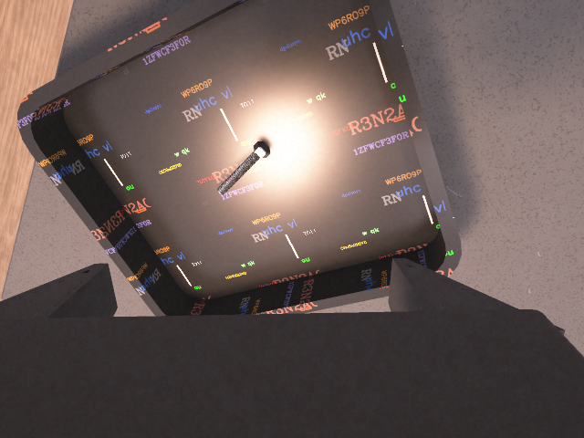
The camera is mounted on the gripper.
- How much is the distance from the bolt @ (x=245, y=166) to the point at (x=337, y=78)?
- 6.3 centimeters
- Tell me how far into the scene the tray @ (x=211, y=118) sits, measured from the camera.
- 20.8 centimeters
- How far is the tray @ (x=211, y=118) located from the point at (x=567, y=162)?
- 17.2 centimeters
